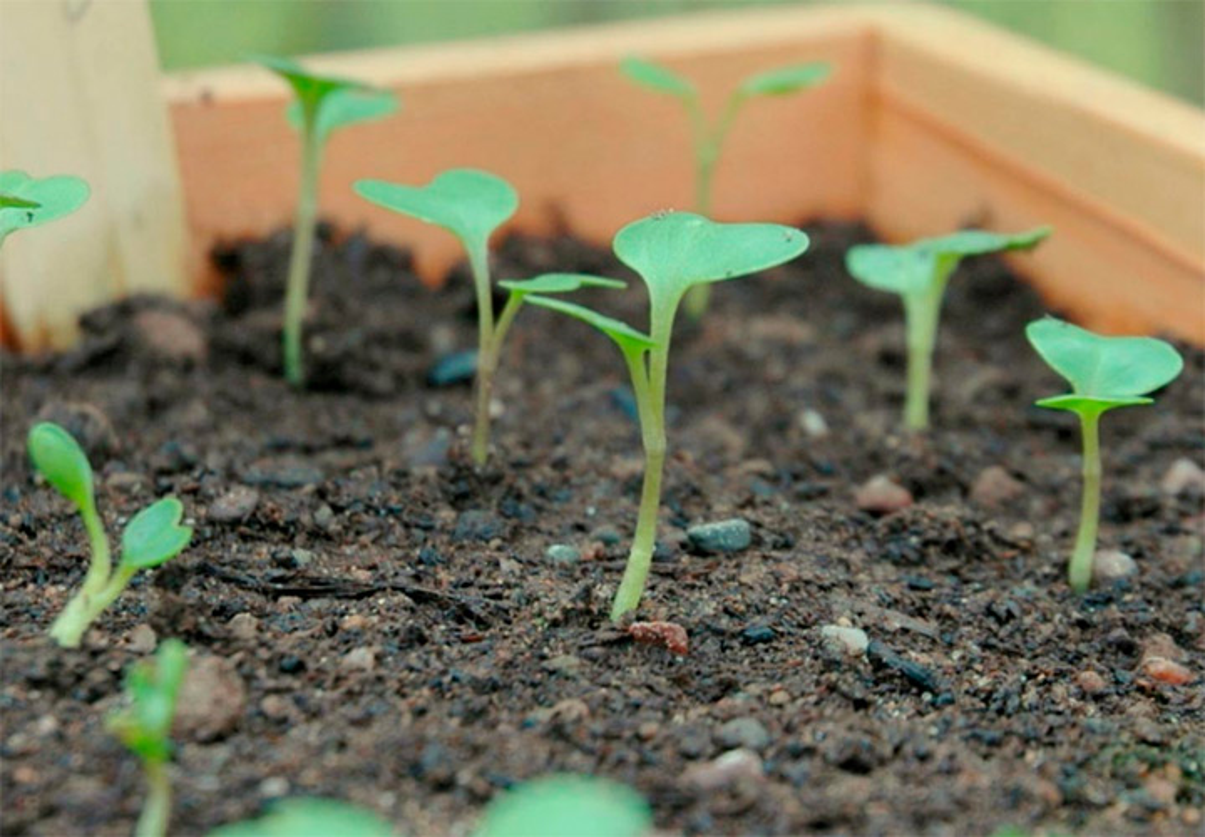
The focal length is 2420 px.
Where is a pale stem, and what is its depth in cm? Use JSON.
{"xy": [303, 248], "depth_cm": 38.0}
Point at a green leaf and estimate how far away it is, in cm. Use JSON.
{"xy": [929, 258], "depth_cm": 37.6}
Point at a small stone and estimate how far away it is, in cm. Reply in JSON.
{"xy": [210, 700], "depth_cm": 27.2}
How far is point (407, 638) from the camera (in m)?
0.292
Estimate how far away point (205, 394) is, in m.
0.373
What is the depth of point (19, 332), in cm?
37.9
